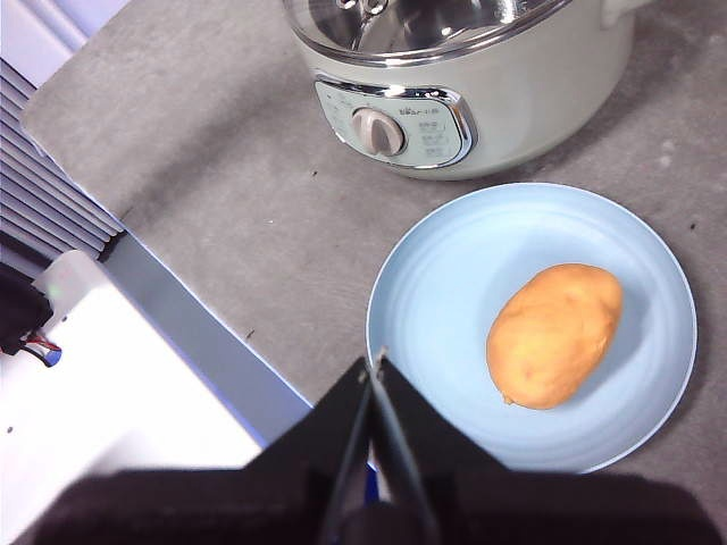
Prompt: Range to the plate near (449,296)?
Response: Approximately 36.8cm.

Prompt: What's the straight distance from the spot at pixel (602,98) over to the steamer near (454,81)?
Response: About 12.9cm apart.

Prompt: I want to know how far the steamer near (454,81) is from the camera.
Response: The camera is 30.5cm from the steamer near (454,81).

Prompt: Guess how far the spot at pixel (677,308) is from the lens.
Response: Maybe 30.7cm.

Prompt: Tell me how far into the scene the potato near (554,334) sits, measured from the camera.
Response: I'd say 27.8cm.

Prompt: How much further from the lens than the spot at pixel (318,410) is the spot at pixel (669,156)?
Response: It's 26.8cm farther away.

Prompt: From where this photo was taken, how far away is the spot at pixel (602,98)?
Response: Estimated at 36.5cm.

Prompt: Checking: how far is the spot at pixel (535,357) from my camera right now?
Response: I'd say 28.0cm.

